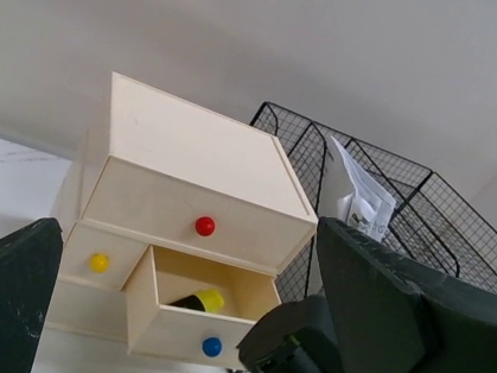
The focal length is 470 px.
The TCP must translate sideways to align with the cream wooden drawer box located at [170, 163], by 2.4 cm left.
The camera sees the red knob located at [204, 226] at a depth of 44.2 cm.
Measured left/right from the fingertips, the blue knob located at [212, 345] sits 1.5 cm right.
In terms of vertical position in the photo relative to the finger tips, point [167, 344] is further down.
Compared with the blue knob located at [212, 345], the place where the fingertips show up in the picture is higher.
